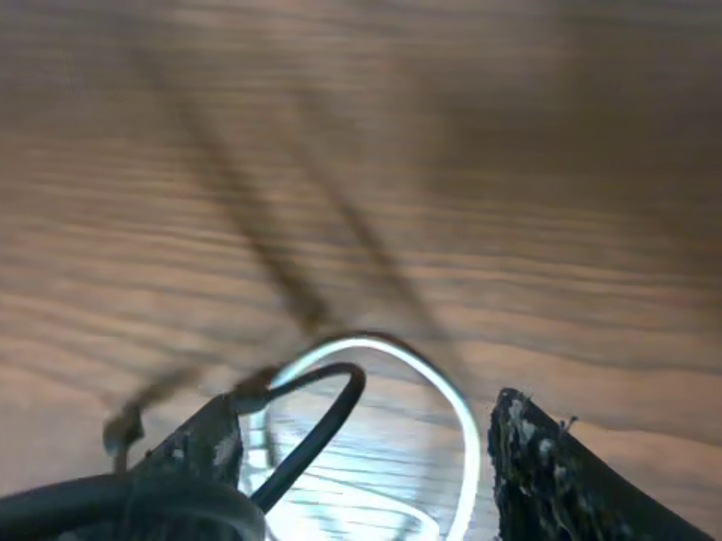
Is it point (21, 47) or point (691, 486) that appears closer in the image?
point (691, 486)

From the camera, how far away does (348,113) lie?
0.226 m

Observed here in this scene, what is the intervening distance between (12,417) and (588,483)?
0.269m

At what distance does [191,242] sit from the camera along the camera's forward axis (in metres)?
0.231

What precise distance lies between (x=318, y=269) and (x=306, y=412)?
2.55 inches

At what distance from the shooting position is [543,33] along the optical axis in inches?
8.57

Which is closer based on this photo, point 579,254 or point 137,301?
point 579,254

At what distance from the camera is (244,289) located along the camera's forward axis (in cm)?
22.7

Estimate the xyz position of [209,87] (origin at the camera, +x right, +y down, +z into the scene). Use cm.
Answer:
(-7.3, -8.8, 23.4)

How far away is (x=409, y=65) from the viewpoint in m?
0.224

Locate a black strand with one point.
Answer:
(324, 429)

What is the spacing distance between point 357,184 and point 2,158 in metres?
0.182

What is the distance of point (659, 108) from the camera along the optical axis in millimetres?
210

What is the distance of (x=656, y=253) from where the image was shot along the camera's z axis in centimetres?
20.7

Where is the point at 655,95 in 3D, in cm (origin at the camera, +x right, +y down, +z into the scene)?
(12.9, -7.7, 21.1)

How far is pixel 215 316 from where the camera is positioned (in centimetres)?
22.8

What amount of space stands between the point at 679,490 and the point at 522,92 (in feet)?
0.599

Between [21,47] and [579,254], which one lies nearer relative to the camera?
[579,254]
